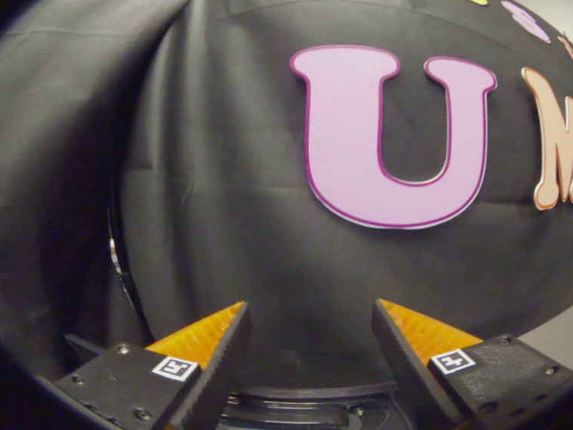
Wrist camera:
Q: Judge whether the surface at (446, 221) lies more than 20 cm away from the camera.
A: yes
Q: how far between the surface at (466, 77) and the surface at (157, 246)
(in centimeters)
A: 50.7
Q: Can you estimate how far the surface at (193, 369) is from the surface at (149, 167)? (in centimeters)
A: 29.2
